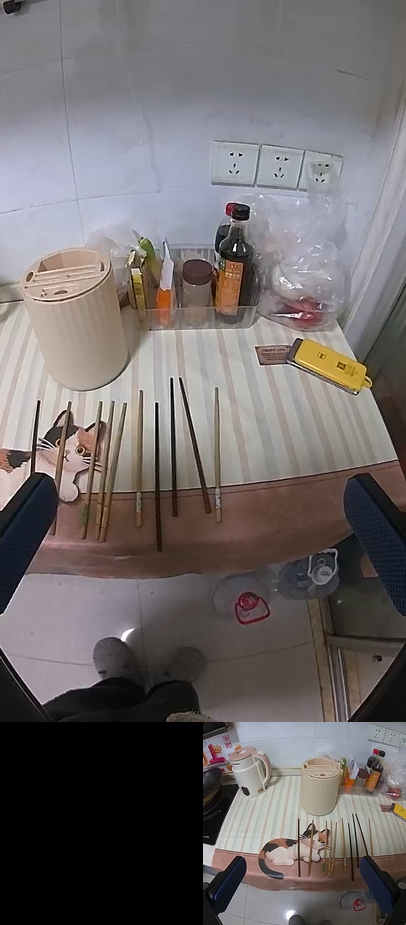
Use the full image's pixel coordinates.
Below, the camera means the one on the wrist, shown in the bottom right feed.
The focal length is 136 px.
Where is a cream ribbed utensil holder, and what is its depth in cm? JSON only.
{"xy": [320, 789], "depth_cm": 46.2}
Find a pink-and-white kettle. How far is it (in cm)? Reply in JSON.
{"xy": [252, 772], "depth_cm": 56.2}
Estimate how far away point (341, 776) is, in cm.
59.2
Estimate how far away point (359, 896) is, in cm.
77.8
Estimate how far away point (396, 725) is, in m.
0.44
